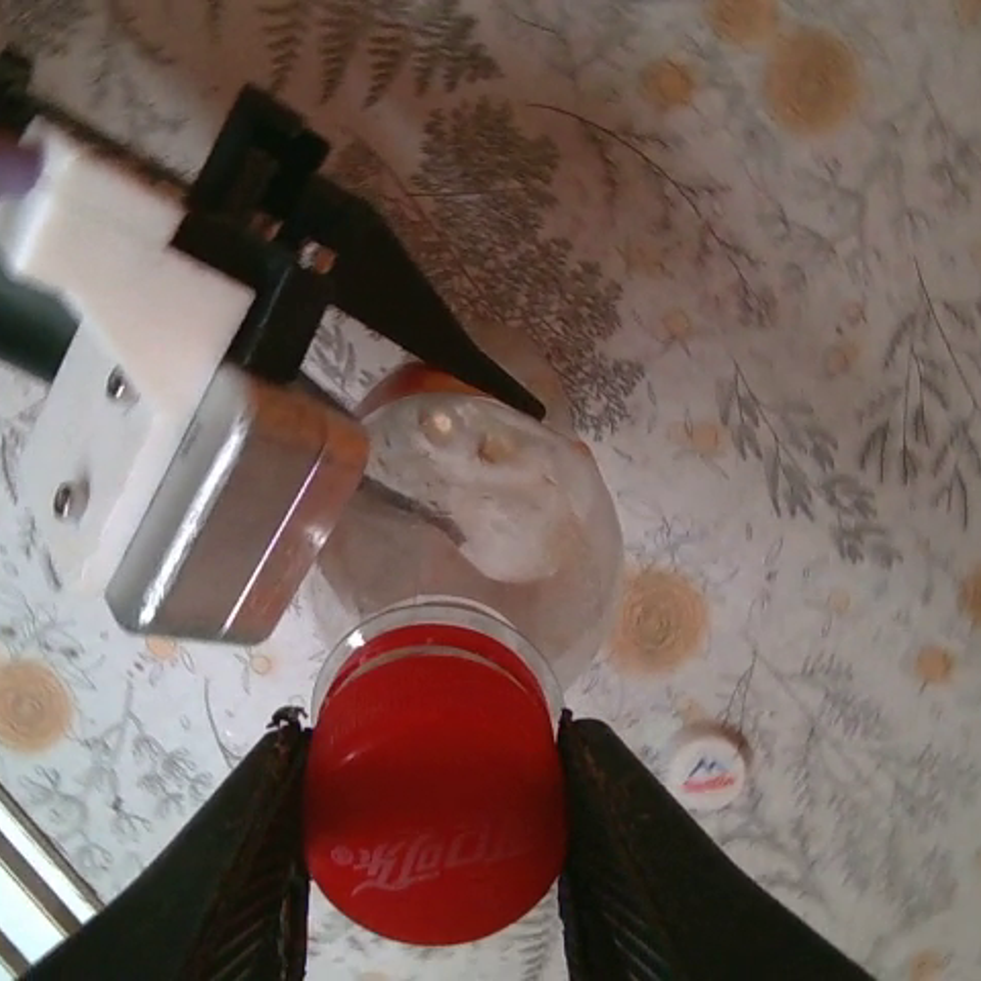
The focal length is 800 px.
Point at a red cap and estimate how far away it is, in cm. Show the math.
Pixel: (436, 791)
Edges: (305, 785), (563, 785)
Size in the image = 563 - 305 = 258 px
Real size ≈ 2.8 cm
Depth = focal length · real size / size in the image = 800 · 2.8 / 258 = 8.7 cm
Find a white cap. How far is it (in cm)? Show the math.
Pixel: (708, 767)
Edges: (708, 724), (708, 810)
Size in the image = 810 - 724 = 86 px
Real size ≈ 3.4 cm
Depth = focal length · real size / size in the image = 800 · 3.4 / 86 = 31.6 cm
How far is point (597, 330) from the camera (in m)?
0.317
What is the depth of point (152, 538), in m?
0.109
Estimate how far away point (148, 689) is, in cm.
33.4
